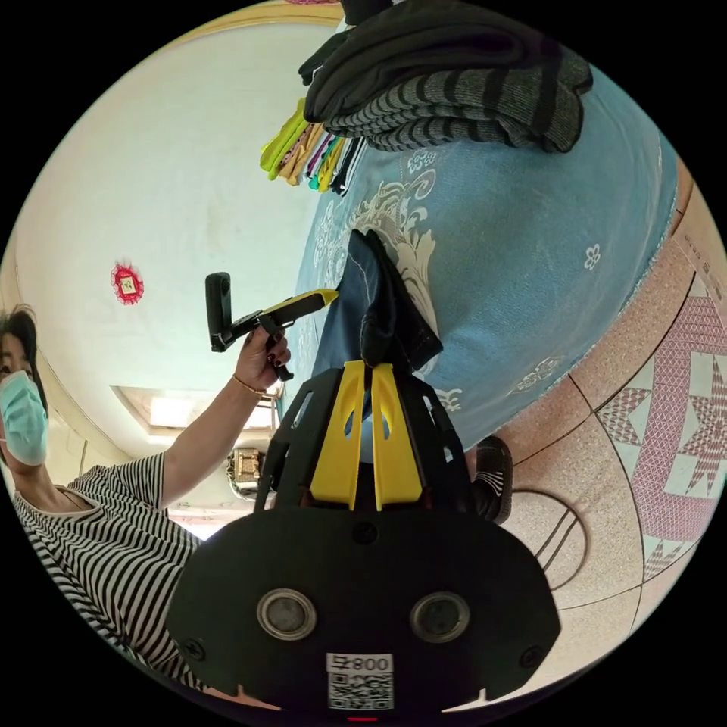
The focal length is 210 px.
Operator: Find the distance between point [499, 283] and the camera. (Unit: m)
Robot: 0.172
Operator: Is the distance from the camera to point [465, 326] smaller than the distance from the camera to point [494, 265]?
Robot: no
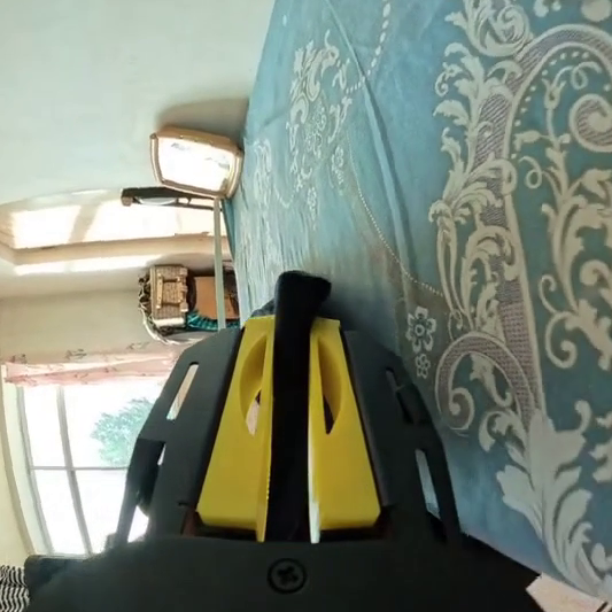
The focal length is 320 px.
Operator: Find the distance between point [528, 501] and the camera. (Unit: m)
Robot: 0.192
Operator: Is the distance from the camera to point [393, 153] smaller than the distance from the camera to point [146, 105]?
Robot: yes
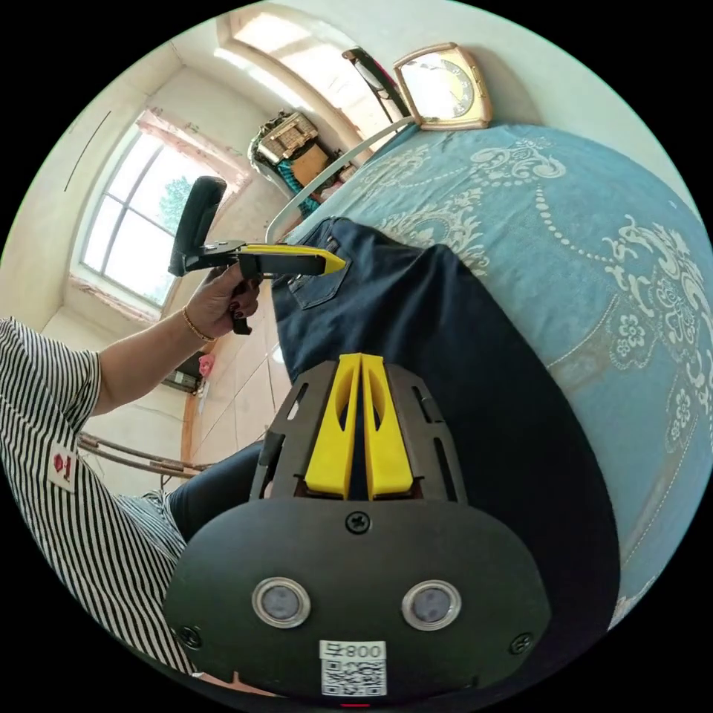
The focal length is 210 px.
Operator: Find the distance between point [385, 187] and the camera. (Unit: m)
Robot: 0.624
Operator: Is the distance from the camera to point [495, 216] smaller than the distance from the camera to point [230, 230]?
Robot: yes
